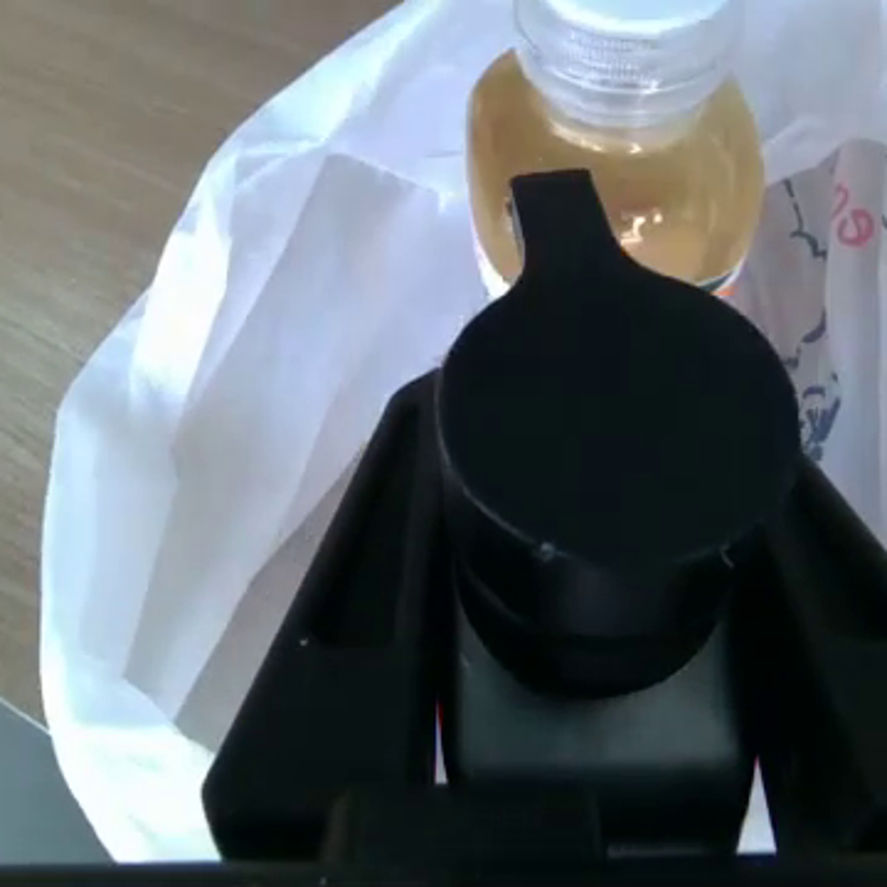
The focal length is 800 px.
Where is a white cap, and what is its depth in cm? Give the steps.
Position in the image: (627, 60)
Edges: (523, 62), (730, 62)
Size in the image = 730 - 523 = 207 px
Real size ≈ 3.7 cm
Distance from the camera = focal length × real size / size in the image = 800 × 3.7 / 207 = 14.3 cm
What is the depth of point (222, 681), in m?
0.254
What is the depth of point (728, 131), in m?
0.165
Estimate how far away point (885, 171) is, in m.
0.224
